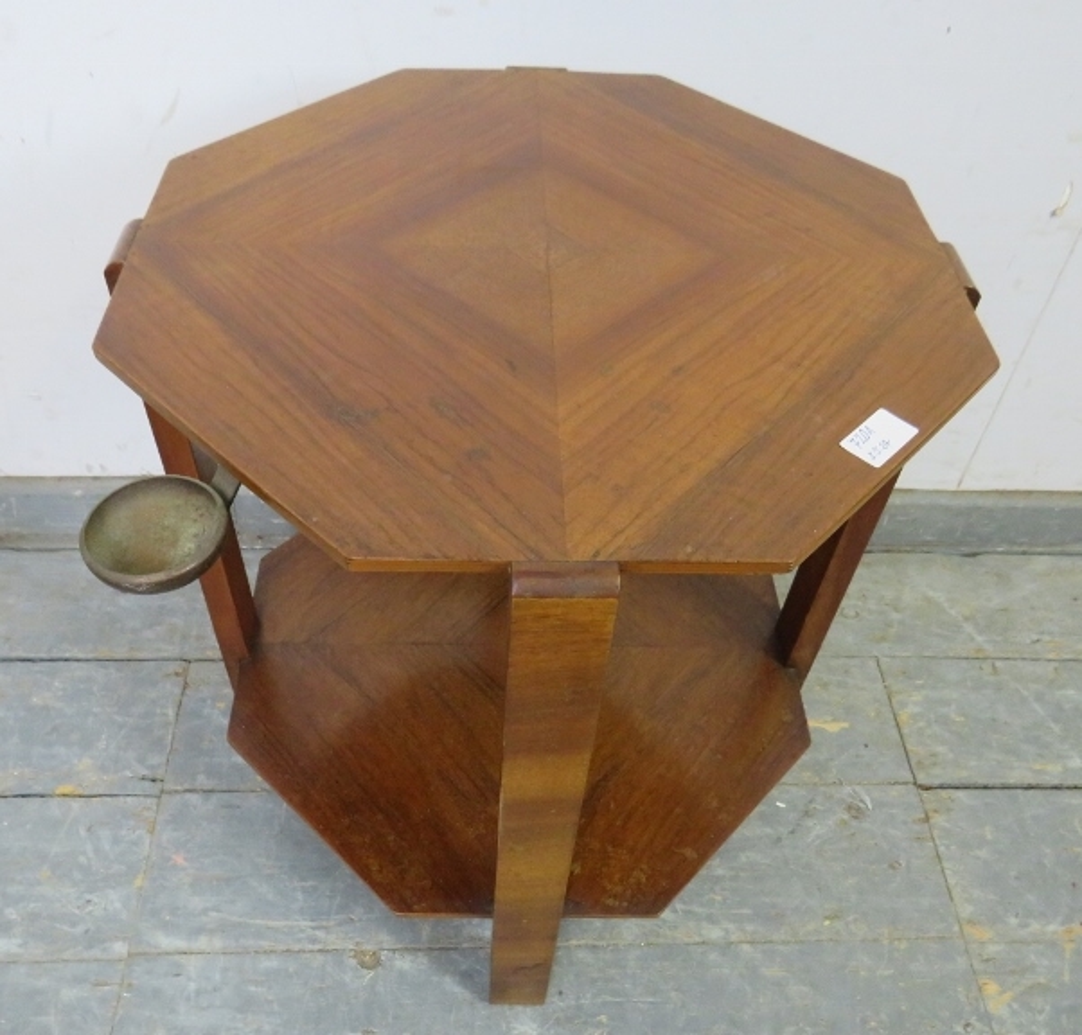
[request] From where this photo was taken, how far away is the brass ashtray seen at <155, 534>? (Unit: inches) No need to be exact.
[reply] 41 in
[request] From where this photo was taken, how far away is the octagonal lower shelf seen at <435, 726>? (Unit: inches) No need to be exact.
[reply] 52 in
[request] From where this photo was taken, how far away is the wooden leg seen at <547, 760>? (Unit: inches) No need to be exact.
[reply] 38 in
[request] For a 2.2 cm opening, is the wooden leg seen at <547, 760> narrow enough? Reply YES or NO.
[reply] NO
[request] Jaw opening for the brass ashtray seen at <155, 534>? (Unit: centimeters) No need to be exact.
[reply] 10 cm
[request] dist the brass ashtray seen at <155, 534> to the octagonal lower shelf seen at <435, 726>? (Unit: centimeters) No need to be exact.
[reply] 36 cm
